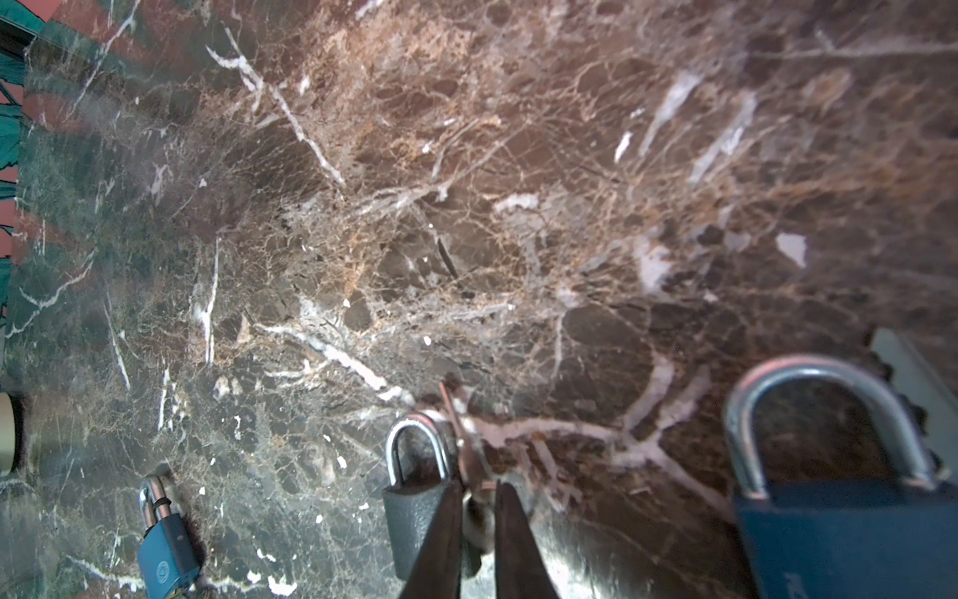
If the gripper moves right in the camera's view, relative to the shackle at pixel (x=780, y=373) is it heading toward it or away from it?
toward it
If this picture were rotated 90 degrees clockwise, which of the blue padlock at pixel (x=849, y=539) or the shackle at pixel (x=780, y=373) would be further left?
the blue padlock
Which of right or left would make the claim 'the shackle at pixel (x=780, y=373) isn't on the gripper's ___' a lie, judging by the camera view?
right
